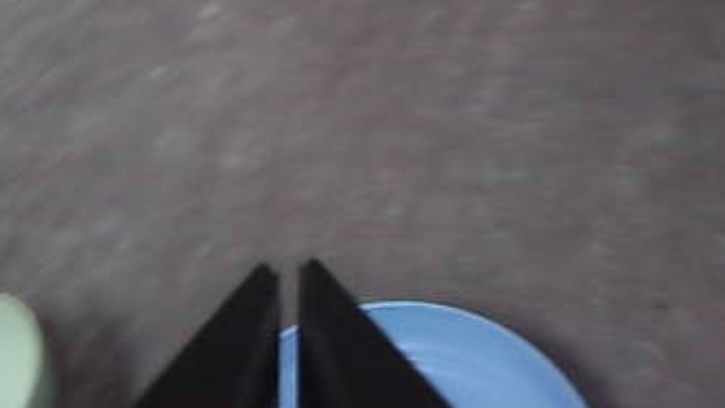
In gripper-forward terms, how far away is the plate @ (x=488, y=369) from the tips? 247 mm or so.
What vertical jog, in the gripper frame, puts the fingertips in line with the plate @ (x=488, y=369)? Go 209 mm down.
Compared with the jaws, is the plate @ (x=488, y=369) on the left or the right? Should be right.
